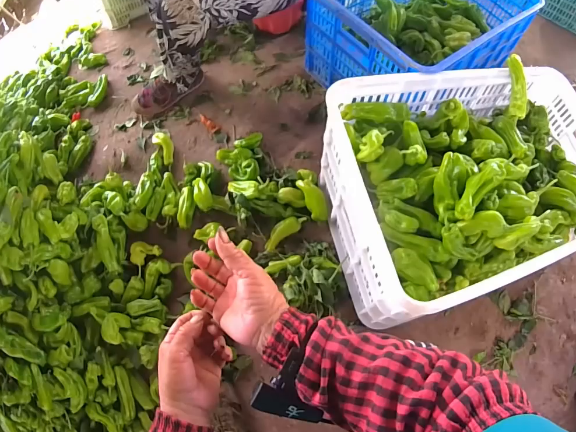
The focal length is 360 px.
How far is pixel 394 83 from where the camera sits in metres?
0.612

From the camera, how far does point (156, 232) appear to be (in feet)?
2.941

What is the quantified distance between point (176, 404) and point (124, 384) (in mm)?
537

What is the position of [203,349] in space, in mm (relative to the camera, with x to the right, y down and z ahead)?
(-107, 156, 398)

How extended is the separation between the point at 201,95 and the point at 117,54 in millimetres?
493

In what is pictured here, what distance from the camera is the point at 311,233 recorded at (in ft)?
2.747

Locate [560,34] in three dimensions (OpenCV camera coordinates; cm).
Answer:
(114.9, -78.8, 107.1)

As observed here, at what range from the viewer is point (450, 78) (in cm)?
62.5

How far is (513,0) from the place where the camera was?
2.641 ft

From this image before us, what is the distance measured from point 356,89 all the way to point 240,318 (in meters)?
0.453

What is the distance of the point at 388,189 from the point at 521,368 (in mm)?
576

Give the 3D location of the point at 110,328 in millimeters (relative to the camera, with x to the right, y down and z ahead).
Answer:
(-417, 257, 721)

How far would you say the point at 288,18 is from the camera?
1013mm

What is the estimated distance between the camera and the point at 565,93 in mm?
628

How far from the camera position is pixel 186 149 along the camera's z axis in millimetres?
959

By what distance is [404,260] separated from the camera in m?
0.565
